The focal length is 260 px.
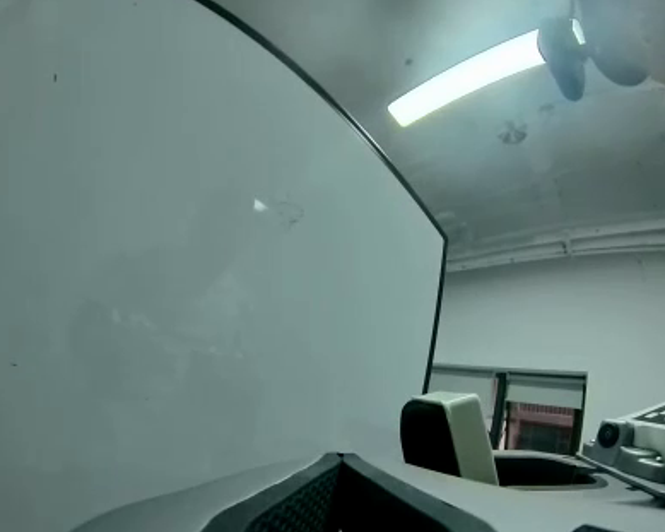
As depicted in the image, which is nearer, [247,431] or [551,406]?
[247,431]

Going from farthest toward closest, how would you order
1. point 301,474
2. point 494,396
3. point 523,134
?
point 494,396, point 523,134, point 301,474

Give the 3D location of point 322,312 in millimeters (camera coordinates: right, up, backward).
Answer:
(-15, -65, -364)

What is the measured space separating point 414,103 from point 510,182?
3.887 feet

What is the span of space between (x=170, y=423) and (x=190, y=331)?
9.7cm

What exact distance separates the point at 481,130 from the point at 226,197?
85.85 inches

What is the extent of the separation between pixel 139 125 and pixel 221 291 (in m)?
0.208

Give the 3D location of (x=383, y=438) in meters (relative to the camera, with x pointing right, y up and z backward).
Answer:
(0.098, -0.321, -0.407)

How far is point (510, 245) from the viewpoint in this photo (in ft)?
7.128

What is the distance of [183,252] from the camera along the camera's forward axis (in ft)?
0.829

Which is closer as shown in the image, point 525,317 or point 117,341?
point 117,341

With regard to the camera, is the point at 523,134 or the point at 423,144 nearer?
the point at 523,134

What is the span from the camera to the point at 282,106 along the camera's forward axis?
382 mm

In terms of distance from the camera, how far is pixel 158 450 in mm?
184

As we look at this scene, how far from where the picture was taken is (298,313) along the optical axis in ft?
1.097

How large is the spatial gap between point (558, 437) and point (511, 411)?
0.497 meters

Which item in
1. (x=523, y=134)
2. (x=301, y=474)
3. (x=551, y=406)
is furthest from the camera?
(x=551, y=406)

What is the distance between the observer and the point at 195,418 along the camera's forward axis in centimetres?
21.9

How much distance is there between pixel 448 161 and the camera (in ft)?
7.092

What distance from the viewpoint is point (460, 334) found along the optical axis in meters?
2.464

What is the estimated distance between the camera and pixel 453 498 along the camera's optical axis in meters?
0.053

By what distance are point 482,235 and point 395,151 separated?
3.862 feet

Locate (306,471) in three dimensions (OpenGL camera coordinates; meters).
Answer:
(-0.011, -0.080, -0.081)
